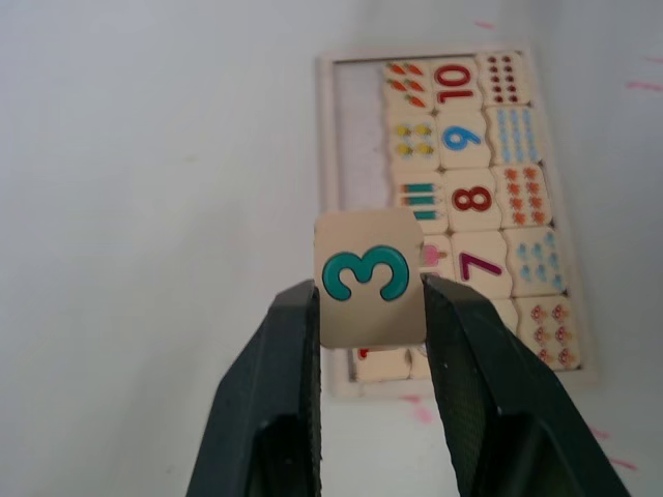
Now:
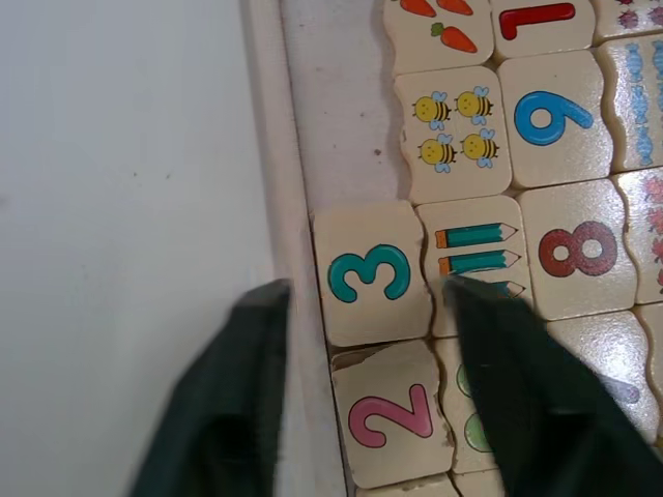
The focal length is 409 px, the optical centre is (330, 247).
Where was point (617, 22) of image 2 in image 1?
[493, 100]
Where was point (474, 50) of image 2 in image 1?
[424, 107]
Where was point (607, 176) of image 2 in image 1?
[487, 166]
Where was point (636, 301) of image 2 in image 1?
[501, 226]
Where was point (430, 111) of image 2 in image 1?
[401, 131]
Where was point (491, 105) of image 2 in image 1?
[431, 131]
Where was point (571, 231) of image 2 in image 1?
[468, 190]
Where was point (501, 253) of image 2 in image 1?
[432, 197]
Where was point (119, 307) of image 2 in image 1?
[241, 210]
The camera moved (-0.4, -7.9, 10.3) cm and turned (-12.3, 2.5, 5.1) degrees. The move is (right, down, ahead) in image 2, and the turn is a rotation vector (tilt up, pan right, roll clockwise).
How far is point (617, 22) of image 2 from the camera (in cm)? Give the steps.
In image 1: (493, 100)
Lens distortion: small
Without the rotation = (493, 100) rotated by (12.3, -2.5, -5.1) degrees = (471, -21)
Disparity in x = 471 - 617 = -146 px
Pixels from centre = 471 - 330 = 141 px
Depth = (focal length * move right - pixels from centre * move ahead) / disparity = (409 * (-0.4) - 141 * 10.3) / (-146) = (-163.6 - 1452.3) / (-146) = -1615.9 / (-146) = 11.1 cm
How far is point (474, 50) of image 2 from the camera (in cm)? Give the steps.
In image 1: (424, 107)
Lens distortion: small
Without the rotation = (424, 107) rotated by (12.3, -2.5, -5.1) degrees = (396, -7)
Disparity in x = 396 - 474 = -78 px
Pixels from centre = 396 - 330 = 66 px
Depth = (focal length * move right - pixels from centre * move ahead) / disparity = (409 * (-0.4) - 66 * 10.3) / (-78) = (-163.6 - 679.8) / (-78) = -843.4 / (-78) = 10.8 cm
